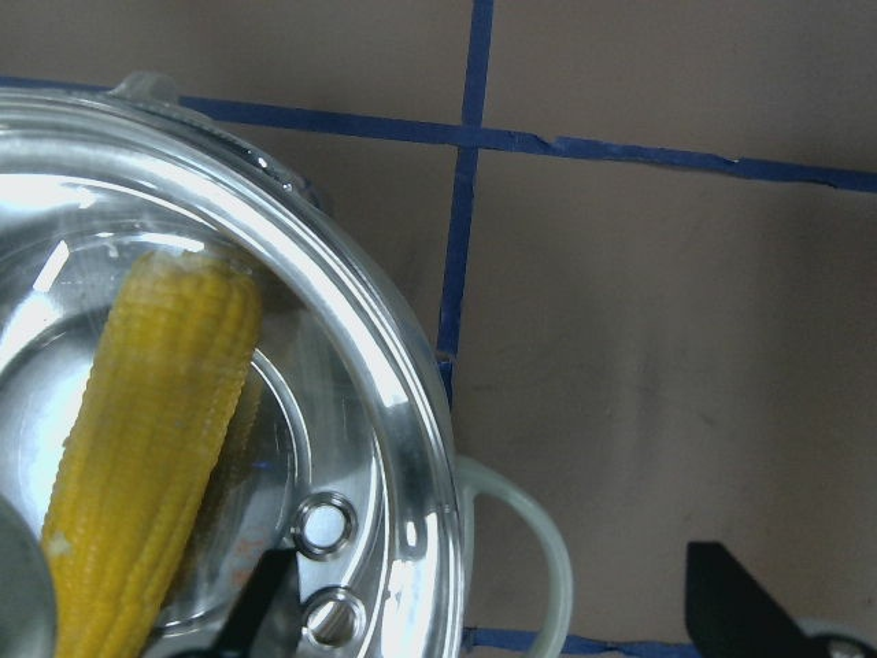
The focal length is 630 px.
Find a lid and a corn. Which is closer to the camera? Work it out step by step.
Lid: pixel (111, 178), depth ≈ 17.7 cm
Corn: pixel (181, 332), depth ≈ 20.2 cm
Depths: 17.7 < 20.2
Answer: lid
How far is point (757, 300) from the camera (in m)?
0.306
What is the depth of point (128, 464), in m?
0.203
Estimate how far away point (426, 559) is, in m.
0.172
